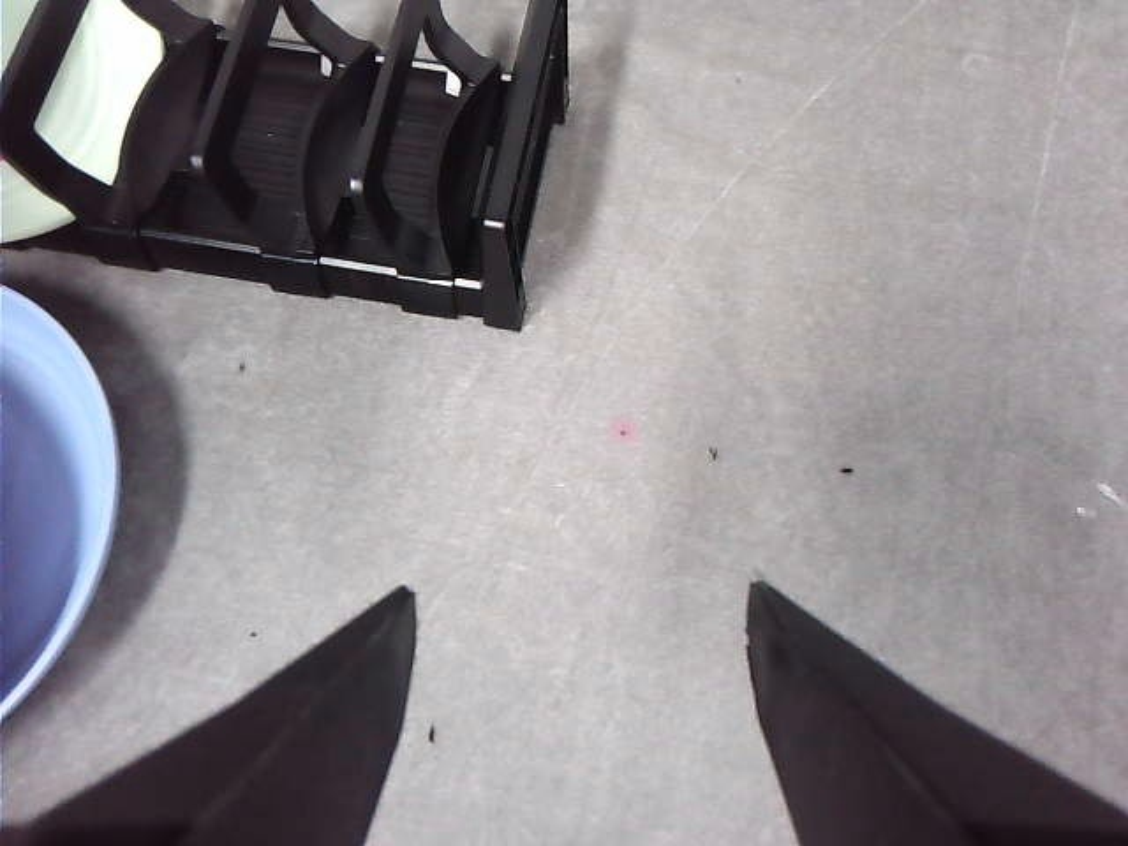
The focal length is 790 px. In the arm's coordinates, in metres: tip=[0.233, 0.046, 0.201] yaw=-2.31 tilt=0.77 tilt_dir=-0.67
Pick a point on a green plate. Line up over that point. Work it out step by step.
Green plate: pixel (71, 106)
Where the gripper would land: (604, 694)
Error right in the image ~ -0.214 m
Error up in the image ~ 0.219 m
Image right, in the arm's axes = (cos(yaw), sin(yaw)) = (cos(-2.31), sin(-2.31)) = (-0.674, -0.739)
Image up, in the arm's axes = (-sin(yaw), cos(yaw)) = (0.739, -0.674)
Move = error right * image right + error up * image up = -0.214 * (-0.674, -0.739) + 0.219 * (0.739, -0.674) = (0.306, 0.011) m
New position = tip + move = (0.233, 0.046) + (0.306, 0.011) = (0.539, 0.057) m
Length of the move = sqrt(0.306**2 + 0.011**2) = 0.306 m
Lined up before the move (within 0.02 m)? 0.306 >= 0.02, so no
